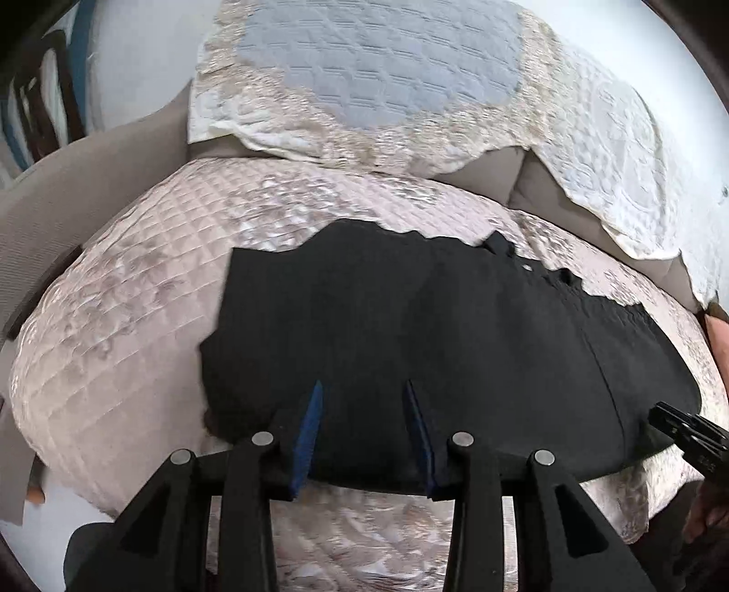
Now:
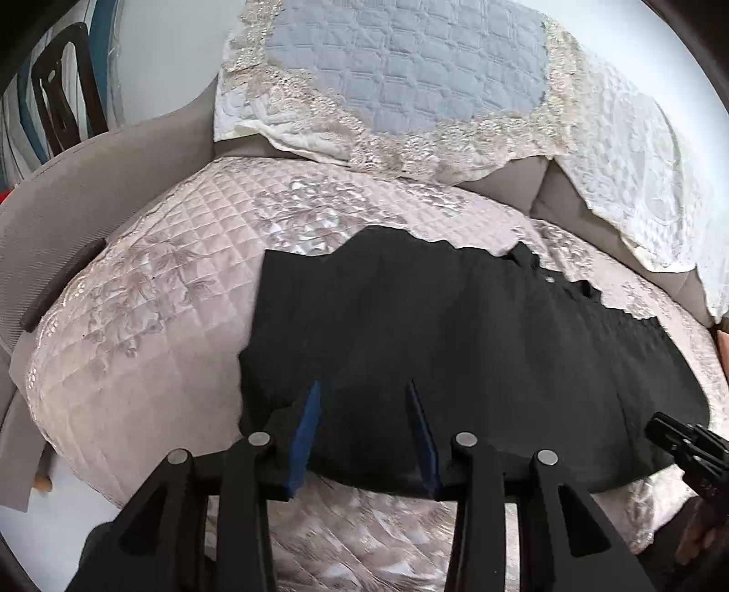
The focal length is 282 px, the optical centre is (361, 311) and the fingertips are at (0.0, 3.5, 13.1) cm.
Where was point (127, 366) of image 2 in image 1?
[100, 369]
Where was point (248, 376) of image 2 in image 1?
[214, 375]
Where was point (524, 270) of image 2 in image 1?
[500, 259]
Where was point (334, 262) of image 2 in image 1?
[299, 256]
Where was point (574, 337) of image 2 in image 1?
[556, 326]
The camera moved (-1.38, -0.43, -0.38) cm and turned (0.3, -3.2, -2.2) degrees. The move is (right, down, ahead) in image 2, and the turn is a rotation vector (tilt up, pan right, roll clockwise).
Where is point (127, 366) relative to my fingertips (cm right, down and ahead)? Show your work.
Match in image 1: (100, 369)
Lens distortion: too large to triangulate
Depth ~ 15.1 cm
Right of the camera ~ -17.3 cm
Down from the camera ~ 4.1 cm
From the fingertips = (right, down, depth) - fingertips = (-17.3, 4.1, 15.1) - (0.0, 3.5, 13.1) = (-17.3, 0.6, 2.0) cm
Would closing now pinch that exact spot? no
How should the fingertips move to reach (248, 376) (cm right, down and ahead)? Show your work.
Match in image 1: (214, 375)
Lens distortion: too large to triangulate
Depth ~ 14.4 cm
Right of the camera ~ -6.2 cm
Down from the camera ~ 3.6 cm
From the fingertips = (right, down, depth) - fingertips = (-6.2, 3.6, 14.4) - (0.0, 3.5, 13.1) = (-6.2, 0.1, 1.3) cm
Would closing now pinch that exact spot? no
